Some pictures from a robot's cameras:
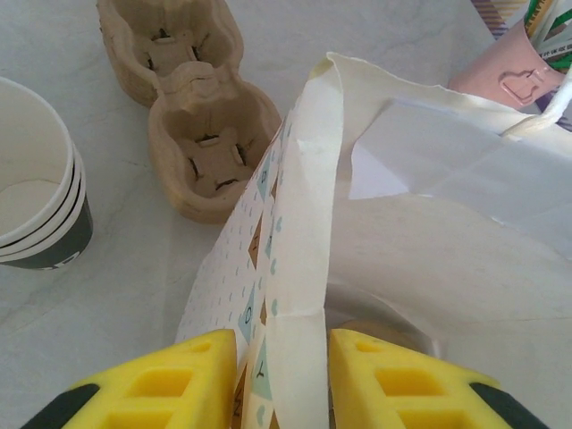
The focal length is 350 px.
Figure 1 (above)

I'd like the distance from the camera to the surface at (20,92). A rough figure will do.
173 mm
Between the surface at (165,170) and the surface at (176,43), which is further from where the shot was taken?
the surface at (176,43)
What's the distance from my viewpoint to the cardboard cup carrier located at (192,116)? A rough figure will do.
283 mm
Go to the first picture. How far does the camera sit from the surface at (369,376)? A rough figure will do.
65 mm
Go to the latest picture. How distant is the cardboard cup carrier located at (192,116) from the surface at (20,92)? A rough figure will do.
126 mm
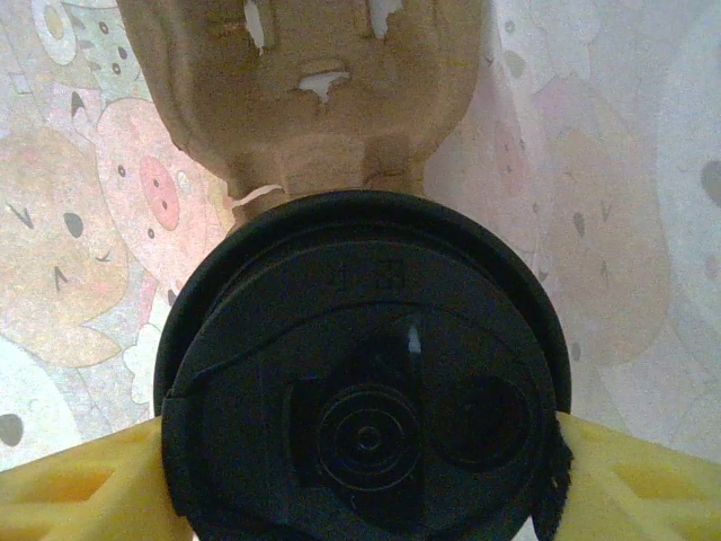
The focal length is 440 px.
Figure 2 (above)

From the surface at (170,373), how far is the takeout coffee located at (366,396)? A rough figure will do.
43 mm
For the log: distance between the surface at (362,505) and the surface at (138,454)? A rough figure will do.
40 mm
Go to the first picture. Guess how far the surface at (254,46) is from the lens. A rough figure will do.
408 mm
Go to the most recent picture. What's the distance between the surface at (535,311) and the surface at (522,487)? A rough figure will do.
35 mm
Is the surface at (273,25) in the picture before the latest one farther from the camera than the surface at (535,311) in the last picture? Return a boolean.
true
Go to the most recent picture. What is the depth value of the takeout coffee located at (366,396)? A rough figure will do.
76 mm
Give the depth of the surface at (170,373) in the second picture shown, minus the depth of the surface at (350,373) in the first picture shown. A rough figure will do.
23 mm
